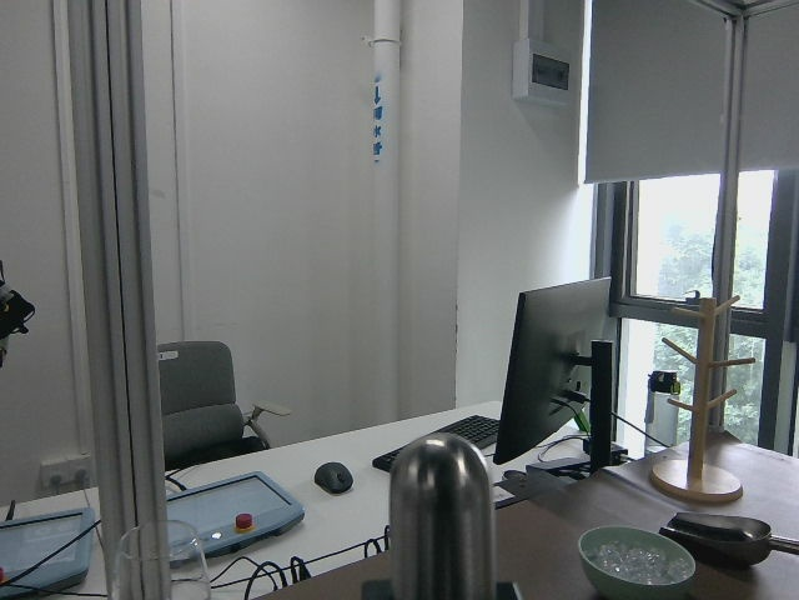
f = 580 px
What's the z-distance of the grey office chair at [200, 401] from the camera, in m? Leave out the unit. 2.215
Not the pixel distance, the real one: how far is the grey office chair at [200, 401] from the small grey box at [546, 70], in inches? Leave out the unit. 83.3
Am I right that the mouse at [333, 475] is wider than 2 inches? yes
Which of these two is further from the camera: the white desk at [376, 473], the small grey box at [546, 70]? small grey box
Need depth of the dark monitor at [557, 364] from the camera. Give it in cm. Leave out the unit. 116.9
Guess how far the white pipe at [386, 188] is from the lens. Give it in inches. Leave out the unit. 109.2
